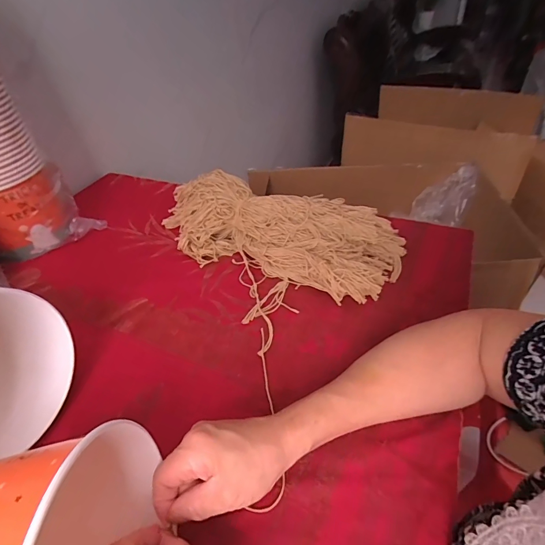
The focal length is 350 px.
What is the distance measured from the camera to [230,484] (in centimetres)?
26.3

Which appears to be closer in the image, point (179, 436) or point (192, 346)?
point (179, 436)

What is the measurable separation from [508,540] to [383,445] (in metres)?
0.117

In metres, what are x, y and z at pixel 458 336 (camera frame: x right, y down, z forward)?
(0.174, 0.060, 0.328)

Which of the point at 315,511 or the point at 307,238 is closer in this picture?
the point at 315,511

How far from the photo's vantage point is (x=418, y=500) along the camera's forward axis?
11.65 inches

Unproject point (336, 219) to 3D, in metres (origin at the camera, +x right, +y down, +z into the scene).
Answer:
(0.100, -0.084, 0.547)

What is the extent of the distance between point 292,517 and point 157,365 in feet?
0.741

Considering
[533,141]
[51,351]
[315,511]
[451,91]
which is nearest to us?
[315,511]

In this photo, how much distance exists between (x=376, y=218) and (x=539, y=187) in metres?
1.155

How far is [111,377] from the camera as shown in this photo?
1.366 feet

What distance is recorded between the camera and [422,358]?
323mm

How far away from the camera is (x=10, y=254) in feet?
1.985

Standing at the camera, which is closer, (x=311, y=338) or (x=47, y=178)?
(x=311, y=338)

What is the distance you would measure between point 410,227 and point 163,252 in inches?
16.44

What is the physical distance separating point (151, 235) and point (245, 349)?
0.326m

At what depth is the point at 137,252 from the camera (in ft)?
1.991

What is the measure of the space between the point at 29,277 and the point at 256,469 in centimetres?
52.2

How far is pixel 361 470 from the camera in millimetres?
321

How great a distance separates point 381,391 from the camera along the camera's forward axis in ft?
1.019

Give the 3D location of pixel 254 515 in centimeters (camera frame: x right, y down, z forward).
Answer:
(-1.5, 20.6, 29.5)

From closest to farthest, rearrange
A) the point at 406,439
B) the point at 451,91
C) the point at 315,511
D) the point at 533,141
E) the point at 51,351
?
the point at 315,511, the point at 406,439, the point at 51,351, the point at 533,141, the point at 451,91

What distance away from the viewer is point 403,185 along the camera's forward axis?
116.4cm
